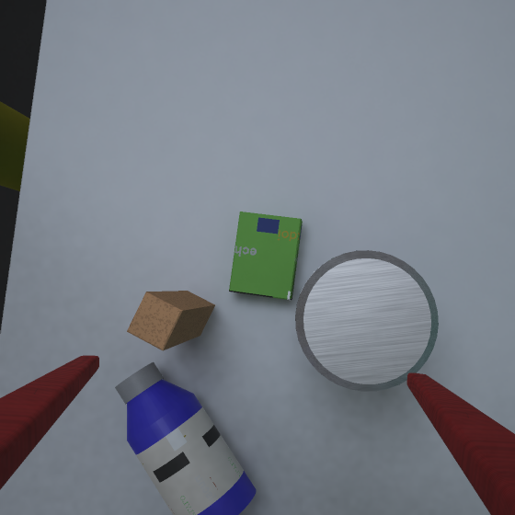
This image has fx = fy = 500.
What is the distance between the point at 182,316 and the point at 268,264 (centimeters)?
8.2cm

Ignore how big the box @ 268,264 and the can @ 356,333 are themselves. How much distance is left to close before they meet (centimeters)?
0.9cm

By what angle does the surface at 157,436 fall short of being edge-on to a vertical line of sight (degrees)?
86 degrees

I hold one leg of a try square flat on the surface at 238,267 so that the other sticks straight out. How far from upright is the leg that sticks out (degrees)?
1 degree

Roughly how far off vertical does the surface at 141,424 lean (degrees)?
57 degrees

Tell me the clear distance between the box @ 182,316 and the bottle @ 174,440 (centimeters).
2.6cm

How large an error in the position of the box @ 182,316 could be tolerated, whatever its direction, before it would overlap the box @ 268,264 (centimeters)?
1.6cm

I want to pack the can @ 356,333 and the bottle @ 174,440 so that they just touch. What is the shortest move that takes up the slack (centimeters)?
8.7cm

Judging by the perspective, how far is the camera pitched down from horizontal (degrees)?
82 degrees

